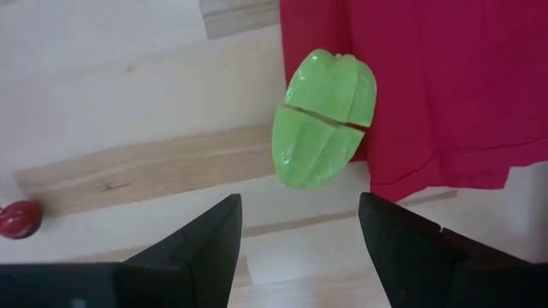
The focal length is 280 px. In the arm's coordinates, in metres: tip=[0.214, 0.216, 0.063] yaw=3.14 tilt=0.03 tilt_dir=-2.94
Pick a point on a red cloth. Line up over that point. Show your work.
Red cloth: pixel (428, 85)
Going straight down, the gripper lands at: (292, 161)
Offset right in the picture ≈ 0.076 m
Offset up in the picture ≈ 0.038 m
Picture right, in the arm's axes = (cos(yaw), sin(yaw)) = (cos(3.14), sin(3.14)) = (-1.000, 0.002)
Picture up, in the arm's axes = (-sin(yaw), cos(yaw)) = (-0.002, -1.000)
Move = offset right * picture right + offset up * picture up = 0.076 * (-1.000, 0.002) + 0.038 * (-0.002, -1.000) = (-0.076, -0.038) m
Goal = tip + move = (0.214, 0.216) + (-0.076, -0.038) = (0.138, 0.178) m
Length of the move = sqrt((-0.076)^2 + (-0.038)^2) = 0.085 m
Already lined up (within 0.02 m)? 0.085 >= 0.02, so no
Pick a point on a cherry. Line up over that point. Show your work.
Cherry: pixel (17, 219)
Going straight down, the gripper lands at: (292, 161)
Offset right in the picture ≈ -0.172 m
Offset up in the picture ≈ -0.044 m
Picture right, in the arm's axes = (cos(yaw), sin(yaw)) = (cos(3.14), sin(3.14)) = (-1.000, 0.002)
Picture up, in the arm's axes = (-sin(yaw), cos(yaw)) = (-0.002, -1.000)
Move = offset right * picture right + offset up * picture up = -0.172 * (-1.000, 0.002) + (-0.044) * (-0.002, -1.000) = (0.172, 0.044) m
Goal = tip + move = (0.214, 0.216) + (0.172, 0.044) = (0.386, 0.260) m
Length of the move = sqrt(0.172^2 + 0.044^2) = 0.178 m
Already lined up (within 0.02 m)? 0.178 >= 0.02, so no
